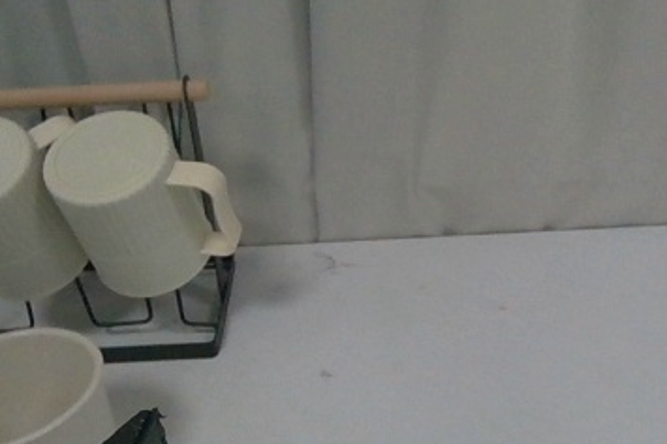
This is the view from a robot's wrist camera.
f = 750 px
Query: Check the distance from my fingertips to the cup at 128,198.
Result: 14.0 in.
Query: Determine the axial distance between the fingertips and the small white mug at 12,411.
Result: 9.4 in.
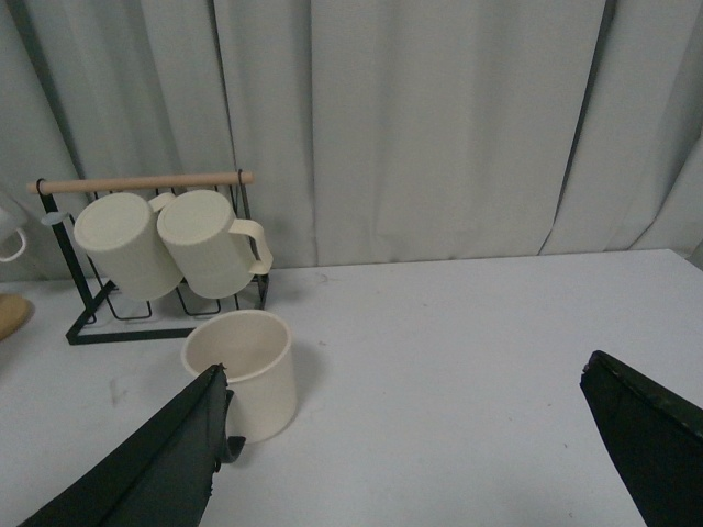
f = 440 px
Query: Check the distance from my fingertips to the cup at 247,340.
Result: 14.0 in.
Query: Determine the axial distance between the fingertips and the small white mug at 201,231.
Result: 12.1 in.
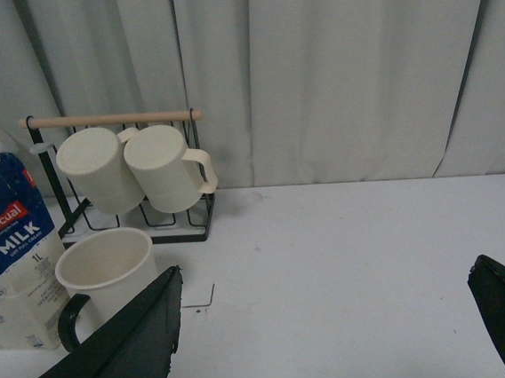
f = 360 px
Query: Check the distance from my fingertips to the milk carton at 32,299.
Result: 14.2 in.
Query: Determine the axial distance between the fingertips and the cup at 161,161.
Result: 11.9 in.
